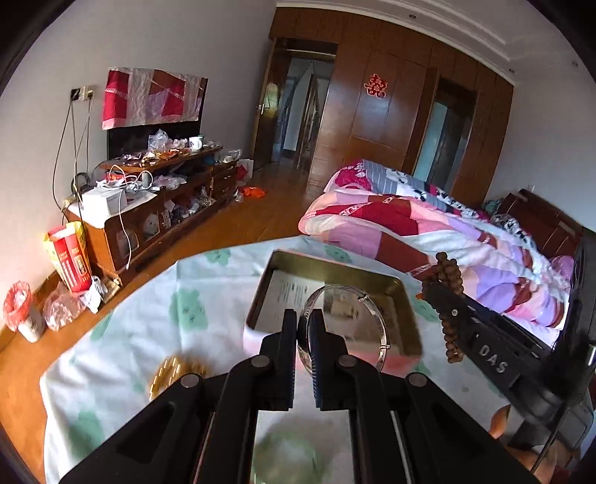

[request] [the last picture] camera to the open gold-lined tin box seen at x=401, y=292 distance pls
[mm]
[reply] 315
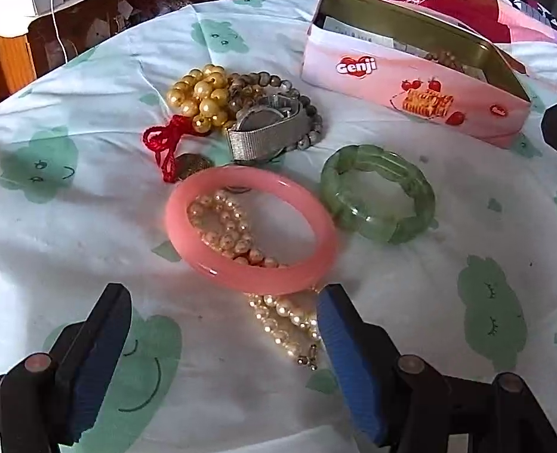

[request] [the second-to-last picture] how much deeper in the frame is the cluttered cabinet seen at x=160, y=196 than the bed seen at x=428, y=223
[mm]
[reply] 303
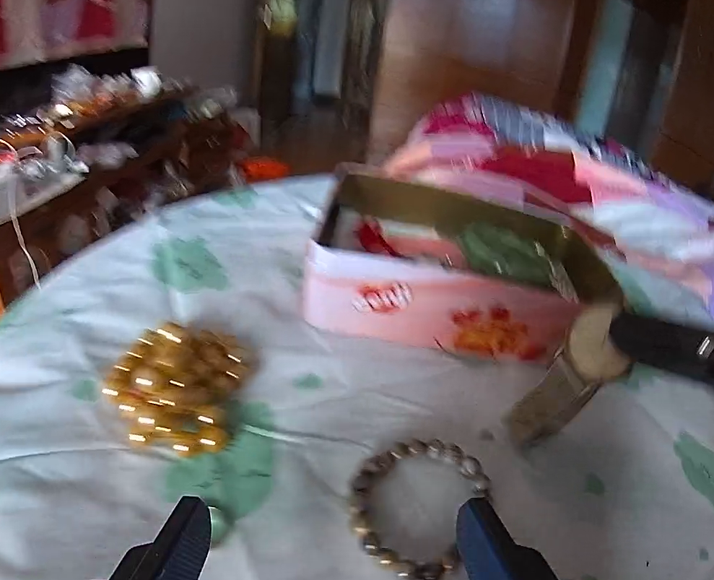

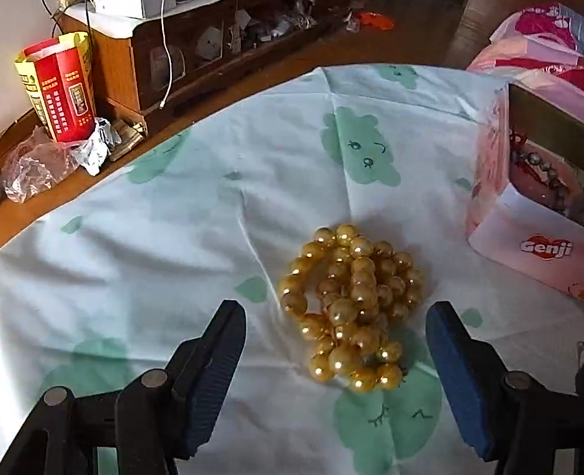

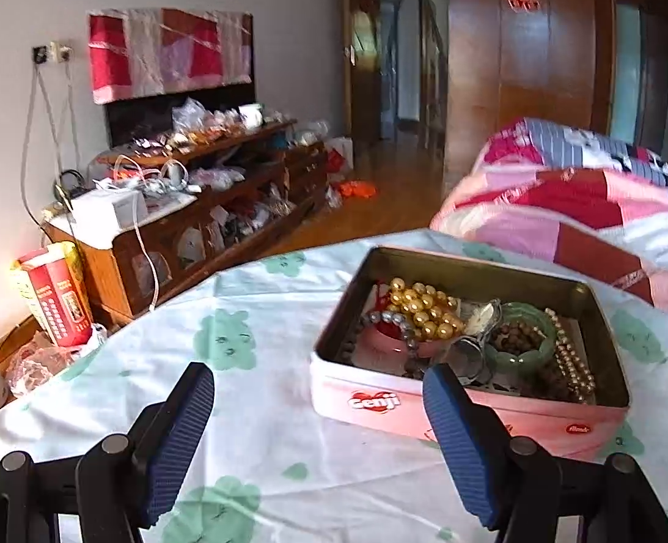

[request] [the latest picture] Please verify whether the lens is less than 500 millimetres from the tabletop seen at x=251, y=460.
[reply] Yes
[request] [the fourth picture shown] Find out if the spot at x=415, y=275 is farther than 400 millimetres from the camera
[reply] No
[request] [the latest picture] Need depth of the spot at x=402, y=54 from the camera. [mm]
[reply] 3588
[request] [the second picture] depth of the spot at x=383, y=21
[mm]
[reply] 349
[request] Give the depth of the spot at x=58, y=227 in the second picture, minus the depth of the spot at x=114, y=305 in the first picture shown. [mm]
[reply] -684
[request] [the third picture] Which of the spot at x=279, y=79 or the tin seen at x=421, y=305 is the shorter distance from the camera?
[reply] tin seen at x=421, y=305
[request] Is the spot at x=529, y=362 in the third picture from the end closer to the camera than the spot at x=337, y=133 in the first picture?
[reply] Yes
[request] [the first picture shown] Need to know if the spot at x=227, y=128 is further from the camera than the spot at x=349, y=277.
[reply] Yes
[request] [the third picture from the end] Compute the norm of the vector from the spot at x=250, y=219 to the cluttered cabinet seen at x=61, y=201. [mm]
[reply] 985
